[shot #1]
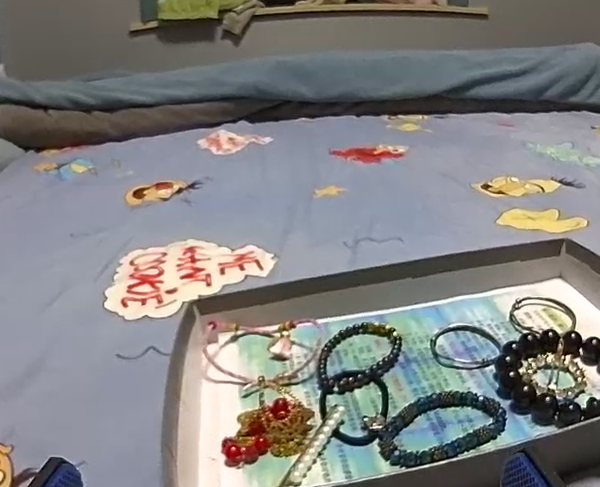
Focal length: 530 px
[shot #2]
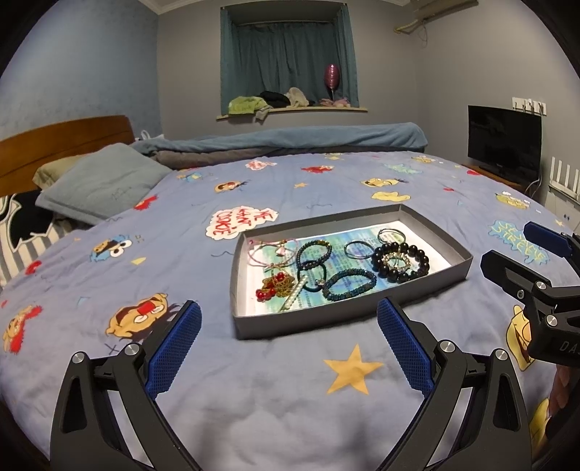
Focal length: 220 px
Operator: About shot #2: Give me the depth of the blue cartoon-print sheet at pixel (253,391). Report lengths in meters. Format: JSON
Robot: {"estimate_m": 0.153}
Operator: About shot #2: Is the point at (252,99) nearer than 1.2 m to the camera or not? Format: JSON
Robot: {"estimate": false}
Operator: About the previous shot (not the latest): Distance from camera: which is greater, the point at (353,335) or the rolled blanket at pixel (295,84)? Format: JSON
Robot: {"estimate": "rolled blanket at pixel (295,84)"}
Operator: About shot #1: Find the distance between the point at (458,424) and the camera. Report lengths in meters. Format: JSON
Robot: {"estimate_m": 0.258}
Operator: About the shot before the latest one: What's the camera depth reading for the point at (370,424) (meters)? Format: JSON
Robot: {"estimate_m": 0.258}
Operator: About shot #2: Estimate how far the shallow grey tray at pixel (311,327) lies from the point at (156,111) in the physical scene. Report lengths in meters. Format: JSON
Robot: {"estimate_m": 2.539}
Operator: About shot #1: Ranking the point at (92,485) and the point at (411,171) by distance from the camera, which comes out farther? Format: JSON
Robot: {"estimate": "point at (411,171)"}
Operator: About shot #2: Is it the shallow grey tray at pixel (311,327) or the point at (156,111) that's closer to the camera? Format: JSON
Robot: {"estimate": "shallow grey tray at pixel (311,327)"}
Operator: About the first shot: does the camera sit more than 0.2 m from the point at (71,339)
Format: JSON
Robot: {"estimate": true}
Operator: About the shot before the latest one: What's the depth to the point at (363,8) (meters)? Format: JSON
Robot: {"estimate_m": 2.230}
